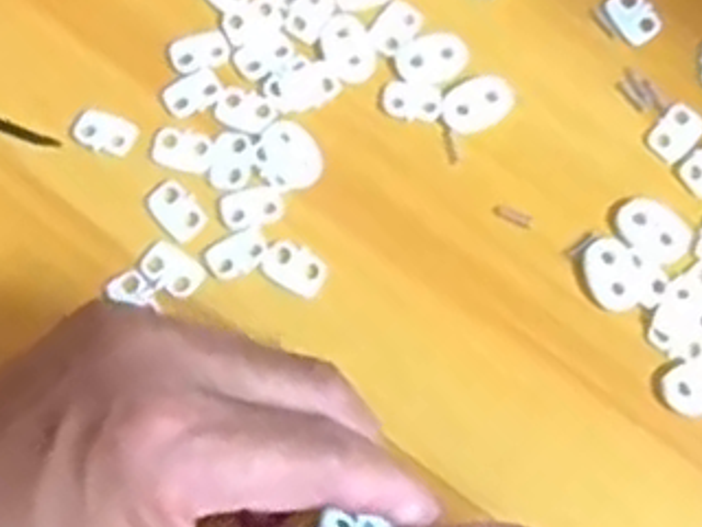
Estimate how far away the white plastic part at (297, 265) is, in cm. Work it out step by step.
Edge pixels: (265, 250), (322, 286)
True size ≈ 2.1 cm
Size in the image = √((322 - 265)² + (286 - 250)²) = 67 px
Focal length ≈ 1300 px
Distance = focal length × true size / size in the image = 1300 × 2.1 / 67 = 40.7 cm
